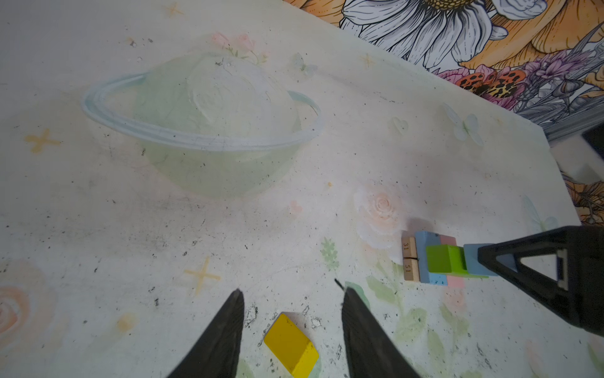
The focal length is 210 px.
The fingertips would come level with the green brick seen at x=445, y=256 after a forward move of 12 cm.
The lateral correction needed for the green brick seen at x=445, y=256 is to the right.
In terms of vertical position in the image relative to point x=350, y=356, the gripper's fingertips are further up.
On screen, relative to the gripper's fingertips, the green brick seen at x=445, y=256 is higher.
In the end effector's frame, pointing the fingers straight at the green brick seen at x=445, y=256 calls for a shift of 17 cm to the right and 9 cm down.
